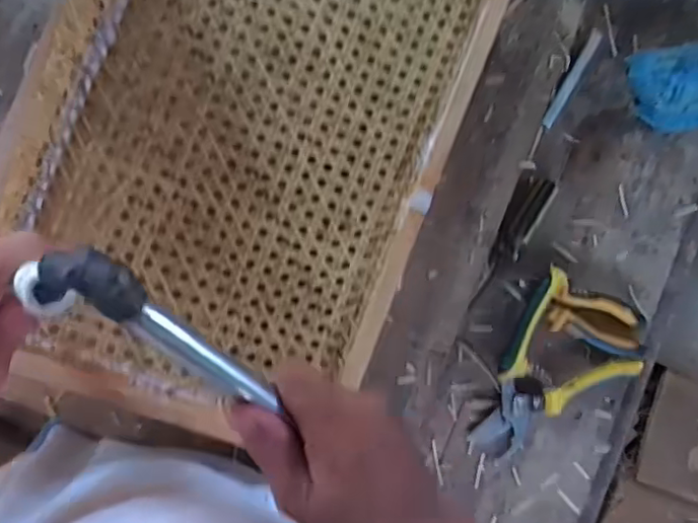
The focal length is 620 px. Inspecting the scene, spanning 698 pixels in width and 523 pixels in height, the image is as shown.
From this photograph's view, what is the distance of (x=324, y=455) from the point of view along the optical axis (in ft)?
1.092

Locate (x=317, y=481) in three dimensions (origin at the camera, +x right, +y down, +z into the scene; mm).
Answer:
(-17, 118, 333)

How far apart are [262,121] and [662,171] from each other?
0.419m

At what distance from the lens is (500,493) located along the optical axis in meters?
0.621

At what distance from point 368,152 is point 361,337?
0.148 meters

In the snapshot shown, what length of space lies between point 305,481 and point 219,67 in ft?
1.009

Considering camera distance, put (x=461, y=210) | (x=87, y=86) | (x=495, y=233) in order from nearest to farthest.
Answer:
(x=87, y=86), (x=461, y=210), (x=495, y=233)

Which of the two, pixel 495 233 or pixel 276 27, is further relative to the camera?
pixel 495 233

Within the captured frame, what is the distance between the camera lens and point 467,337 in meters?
0.610

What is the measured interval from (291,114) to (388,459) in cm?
27.3

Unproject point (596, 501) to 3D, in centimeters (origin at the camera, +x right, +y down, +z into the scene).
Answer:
(25.5, 24.7, 63.2)

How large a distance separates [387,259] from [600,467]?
1.095ft

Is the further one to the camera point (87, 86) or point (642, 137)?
point (642, 137)

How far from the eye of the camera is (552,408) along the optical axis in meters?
0.605

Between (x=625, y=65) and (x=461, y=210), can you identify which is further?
(x=625, y=65)

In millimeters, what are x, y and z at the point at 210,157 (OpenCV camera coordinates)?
(-105, -79, 475)

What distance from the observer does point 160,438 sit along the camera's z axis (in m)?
0.574

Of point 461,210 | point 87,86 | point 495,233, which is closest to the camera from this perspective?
point 87,86

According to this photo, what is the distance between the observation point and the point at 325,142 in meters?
0.489

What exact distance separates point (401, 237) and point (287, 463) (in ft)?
0.741

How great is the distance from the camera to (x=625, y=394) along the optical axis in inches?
24.69

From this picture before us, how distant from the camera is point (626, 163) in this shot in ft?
2.063

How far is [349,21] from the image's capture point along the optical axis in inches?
19.20
